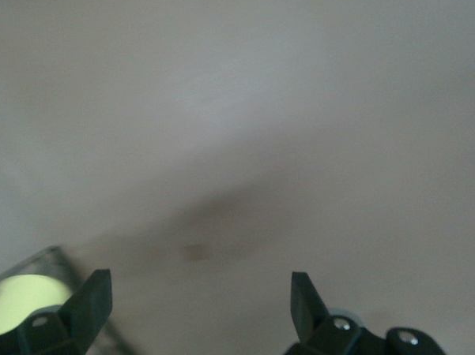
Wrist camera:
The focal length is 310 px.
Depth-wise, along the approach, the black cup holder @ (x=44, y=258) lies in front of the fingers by twenty-six centimetres.
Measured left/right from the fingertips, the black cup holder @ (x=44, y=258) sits twenty-four centimetres left.
